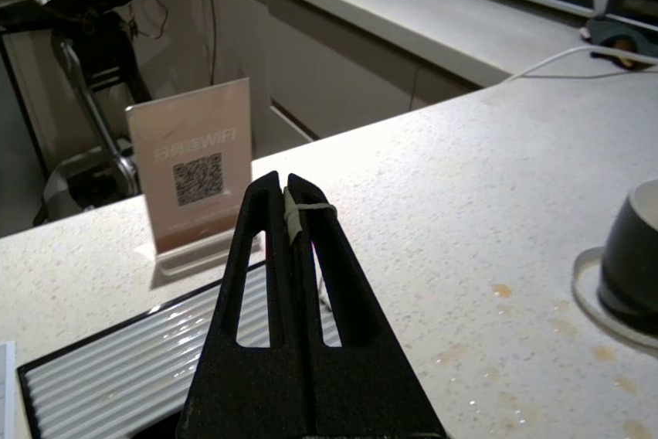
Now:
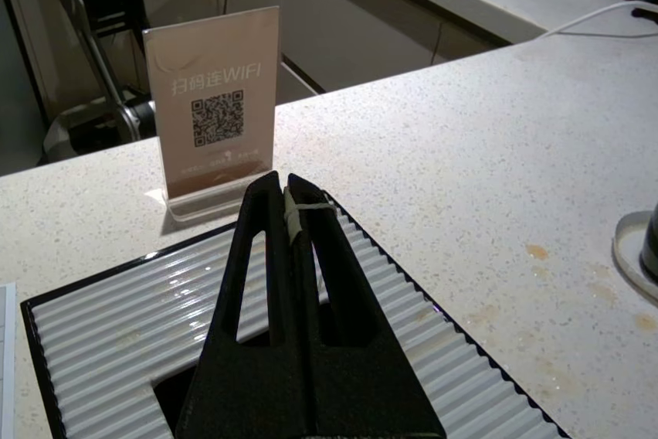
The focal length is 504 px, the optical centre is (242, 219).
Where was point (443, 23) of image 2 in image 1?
[419, 68]
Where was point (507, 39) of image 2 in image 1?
[477, 83]
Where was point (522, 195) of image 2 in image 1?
[488, 235]
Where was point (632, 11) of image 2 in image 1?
[589, 54]
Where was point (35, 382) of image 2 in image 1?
[30, 438]
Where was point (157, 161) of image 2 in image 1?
[146, 218]
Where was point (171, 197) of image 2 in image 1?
[159, 252]
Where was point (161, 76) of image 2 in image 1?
[143, 145]
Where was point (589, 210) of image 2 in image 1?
[551, 247]
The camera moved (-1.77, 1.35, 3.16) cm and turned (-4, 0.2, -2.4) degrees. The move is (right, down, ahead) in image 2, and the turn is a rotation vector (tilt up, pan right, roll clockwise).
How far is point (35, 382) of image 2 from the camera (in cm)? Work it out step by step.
In image 1: (30, 438)
Lens distortion: small
Corrected for the turn = (30, 438) rotated by (4, -0.2, 2.4) degrees = (26, 389)
Shift in x = 26 - 35 = -9 px, too small to triangulate
Depth by eye: about 31.7 cm
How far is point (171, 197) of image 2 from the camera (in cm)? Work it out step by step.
In image 1: (159, 252)
Lens distortion: small
Corrected for the turn = (159, 252) rotated by (4, -0.2, 2.4) degrees = (157, 213)
Shift in y = 213 - 197 = 16 px
Pixels from centre = 213 - 219 = -6 px
Depth = (focal length * move down - pixels from centre * move ahead) / shift = (504 * 1.35 - (-6) * 3.16) / 16 = (680.4 - (-18.96)) / 16 = 699.36 / 16 = 43.7 cm
